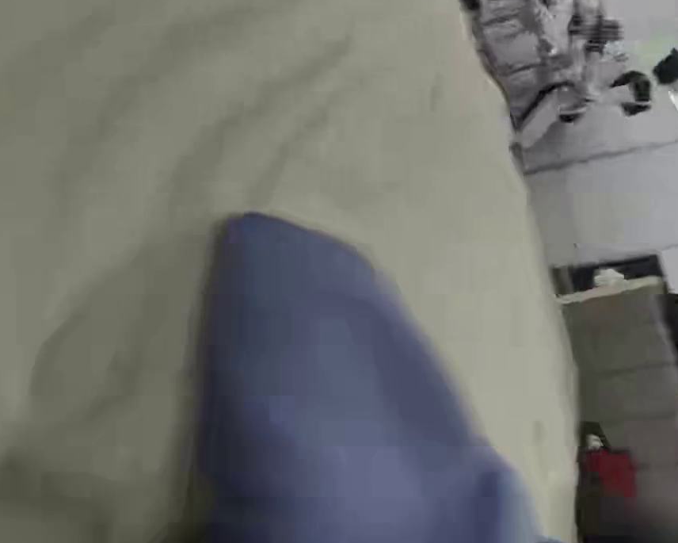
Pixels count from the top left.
### Which is closer to the camera if you compare the spot at pixel (x=433, y=26) and the spot at pixel (x=594, y=101)?
[a] the spot at pixel (x=594, y=101)
[b] the spot at pixel (x=433, y=26)
b

### Which is closer to the camera if you compare the spot at pixel (x=601, y=447) and the spot at pixel (x=494, y=387)?
[a] the spot at pixel (x=601, y=447)
[b] the spot at pixel (x=494, y=387)
b

### Which is closer to the camera if you compare the spot at pixel (x=443, y=17) and the spot at pixel (x=675, y=516)?
[a] the spot at pixel (x=675, y=516)
[b] the spot at pixel (x=443, y=17)
b

